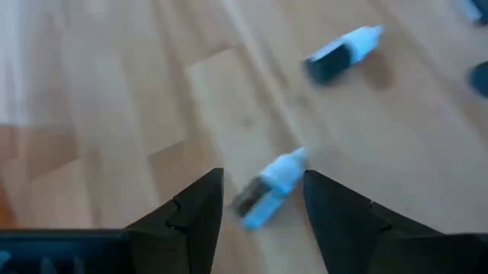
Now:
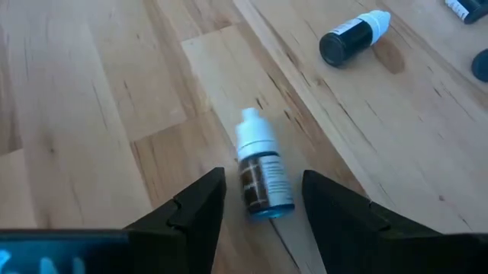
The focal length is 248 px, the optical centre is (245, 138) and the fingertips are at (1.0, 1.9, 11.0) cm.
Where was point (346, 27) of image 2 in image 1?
[325, 52]
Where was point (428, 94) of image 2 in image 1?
[414, 108]
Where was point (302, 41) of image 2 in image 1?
[295, 60]
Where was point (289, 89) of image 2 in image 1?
[275, 109]
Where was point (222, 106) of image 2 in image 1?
[218, 127]
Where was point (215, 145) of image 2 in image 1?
[211, 160]
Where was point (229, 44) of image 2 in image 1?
[227, 69]
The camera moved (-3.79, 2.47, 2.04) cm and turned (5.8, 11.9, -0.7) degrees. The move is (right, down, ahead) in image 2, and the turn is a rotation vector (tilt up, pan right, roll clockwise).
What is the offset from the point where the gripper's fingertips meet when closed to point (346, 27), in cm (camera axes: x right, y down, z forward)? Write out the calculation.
Same point in image 1: (325, 52)
Lens distortion: small
Corrected for the turn = (325, 52) rotated by (-5.8, -11.9, 0.7) degrees = (270, 83)
Parallax in x = 270 − 346 = -76 px
Pixels from centre = 270 − 245 = 25 px
Depth = (focal length × move right − pixels from centre × move ahead) / parallax = (248 × (-3.79) − 25 × 2.04) / (-76) = (-939.92 − 51) / (-76) = -990.92 / (-76) = 13.0 cm
Right of the camera = (x − centre x) × depth / focal length = (346 − 245) × 13.0 / 248 = 5.3 cm
Down from the camera = (y − centre y) × depth / focal length = (27 − 138) × 13.0 / 248 = -5.8 cm
Offset = (right, down, depth) − fingertips = (5.3, -5.8, 13.0) − (1.0, 1.9, 11.0) = (4.3, -7.7, 2.0) cm
Between the fingers? no
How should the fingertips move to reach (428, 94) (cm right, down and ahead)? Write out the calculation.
Same point in image 1: (414, 108)
Lens distortion: small
Corrected for the turn = (414, 108) rotated by (-5.8, -11.9, 0.7) degrees = (346, 137)
Parallax in x = 346 − 428 = -82 px
Pixels from centre = 346 − 245 = 101 px
Depth = (focal length × move right − pixels from centre × move ahead) / parallax = (248 × (-3.79) − 101 × 2.04) / (-82) = (-939.92 − 206.04) / (-82) = -1145.96 / (-82) = 14.0 cm
Right of the camera ≈ 10.5 cm
Down from the camera ≈ -2.5 cm
Offset = (right, down, depth) − fingertips = (10.5, -2.5, 14.0) − (1.0, 1.9, 11.0) = (9.5, -4.4, 3.0) cm
Between the fingers? no
